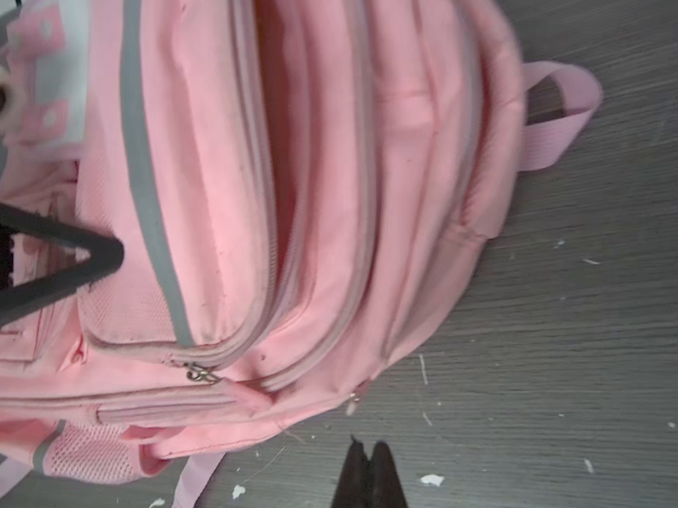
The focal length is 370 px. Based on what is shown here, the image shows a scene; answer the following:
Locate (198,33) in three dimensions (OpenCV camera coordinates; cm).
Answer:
(-5.5, -8.2, 15.1)

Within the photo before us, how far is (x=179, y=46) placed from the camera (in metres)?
0.159

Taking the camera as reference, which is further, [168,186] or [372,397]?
[372,397]

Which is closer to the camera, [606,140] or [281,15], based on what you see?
[281,15]

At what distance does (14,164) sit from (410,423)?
0.975ft

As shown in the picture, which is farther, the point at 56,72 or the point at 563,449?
the point at 56,72

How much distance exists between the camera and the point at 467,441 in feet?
0.660

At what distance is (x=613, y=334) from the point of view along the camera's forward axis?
0.581 ft

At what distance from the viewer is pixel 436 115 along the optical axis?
0.520 feet

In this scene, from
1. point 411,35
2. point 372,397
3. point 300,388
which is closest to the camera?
point 411,35

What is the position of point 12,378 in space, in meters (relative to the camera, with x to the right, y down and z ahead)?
(-0.195, 0.070, 0.244)

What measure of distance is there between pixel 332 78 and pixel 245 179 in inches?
2.17

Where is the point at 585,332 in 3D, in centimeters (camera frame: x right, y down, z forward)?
(13.0, 3.9, 18.3)

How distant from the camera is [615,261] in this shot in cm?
18.1

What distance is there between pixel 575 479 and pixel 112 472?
266mm

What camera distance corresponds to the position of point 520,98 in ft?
0.555

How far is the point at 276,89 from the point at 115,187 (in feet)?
0.319

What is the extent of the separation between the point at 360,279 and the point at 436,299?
0.051m

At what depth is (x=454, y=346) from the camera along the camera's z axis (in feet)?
0.698

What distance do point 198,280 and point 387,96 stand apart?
112 millimetres

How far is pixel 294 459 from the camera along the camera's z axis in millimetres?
248

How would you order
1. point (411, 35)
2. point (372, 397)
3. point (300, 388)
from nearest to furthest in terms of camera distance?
point (411, 35)
point (300, 388)
point (372, 397)

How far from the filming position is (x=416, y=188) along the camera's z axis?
16.1cm
